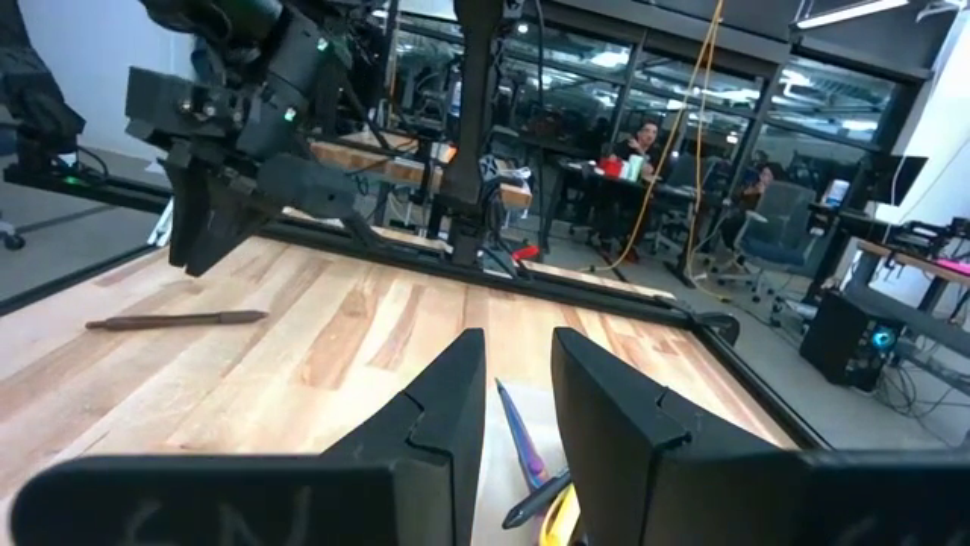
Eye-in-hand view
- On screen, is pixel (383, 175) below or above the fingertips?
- In the frame, pixel (383, 175) is above the fingertips.
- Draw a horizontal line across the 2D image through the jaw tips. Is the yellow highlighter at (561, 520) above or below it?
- The yellow highlighter at (561, 520) appears below the jaw tips in the 2D image.
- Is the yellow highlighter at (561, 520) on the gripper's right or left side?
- It's right for the yellow highlighter at (561, 520).
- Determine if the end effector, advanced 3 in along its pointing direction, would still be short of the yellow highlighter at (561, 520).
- Yes.
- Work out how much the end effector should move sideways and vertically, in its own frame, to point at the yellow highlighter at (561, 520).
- The gripper should go 1.4 in to the right and 7.0 in down.
